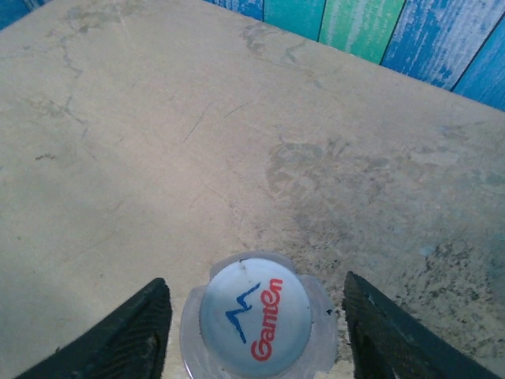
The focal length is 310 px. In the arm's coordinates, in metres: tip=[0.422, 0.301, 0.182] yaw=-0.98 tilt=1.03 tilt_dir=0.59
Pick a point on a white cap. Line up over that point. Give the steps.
White cap: pixel (255, 308)
Going straight down, the gripper lands at: (257, 293)
Error right in the image ≈ -0.001 m
Error up in the image ≈ -0.005 m
Image right, in the arm's axes = (cos(yaw), sin(yaw)) = (cos(-0.98), sin(-0.98)) = (0.557, -0.830)
Image up, in the arm's axes = (-sin(yaw), cos(yaw)) = (0.830, 0.557)
Move = error right * image right + error up * image up = -0.001 * (0.557, -0.830) + (-0.005) * (0.830, 0.557) = (-0.005, -0.002) m
Goal = tip + move = (0.422, 0.301) + (-0.005, -0.002) = (0.417, 0.299) m
Length of the move = sqrt((-0.005)^2 + (-0.002)^2) = 0.005 m
Lined up to begin with (within 0.02 m)? 0.005 < 0.02, so yes
